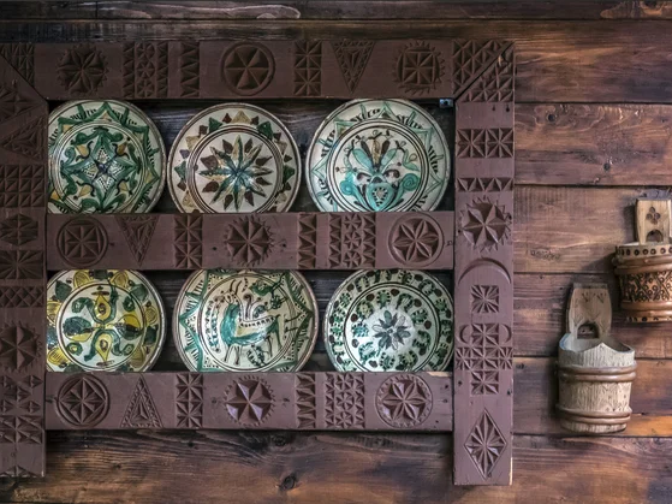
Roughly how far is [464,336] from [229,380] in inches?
18.7

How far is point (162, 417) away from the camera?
1.39 metres

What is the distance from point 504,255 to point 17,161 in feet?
3.29

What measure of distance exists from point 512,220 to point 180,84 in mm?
722

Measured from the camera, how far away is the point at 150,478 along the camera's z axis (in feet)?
4.74

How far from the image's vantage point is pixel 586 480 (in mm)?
1420

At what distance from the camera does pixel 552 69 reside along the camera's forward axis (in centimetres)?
143

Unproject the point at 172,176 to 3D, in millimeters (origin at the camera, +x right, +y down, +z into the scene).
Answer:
(-337, -156, 1447)

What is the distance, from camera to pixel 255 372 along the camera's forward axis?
1.40 m

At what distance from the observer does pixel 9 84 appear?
1432mm

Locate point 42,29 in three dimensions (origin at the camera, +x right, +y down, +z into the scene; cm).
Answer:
(-61, -46, 147)

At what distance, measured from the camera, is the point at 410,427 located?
1386 millimetres

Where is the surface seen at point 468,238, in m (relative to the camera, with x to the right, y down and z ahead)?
(0.26, -0.03, 1.39)

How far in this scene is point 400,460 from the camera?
1.42 m

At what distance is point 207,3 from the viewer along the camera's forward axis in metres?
1.46

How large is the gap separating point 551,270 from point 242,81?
0.74 metres

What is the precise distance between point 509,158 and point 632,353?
45 cm

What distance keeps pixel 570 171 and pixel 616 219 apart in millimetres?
135
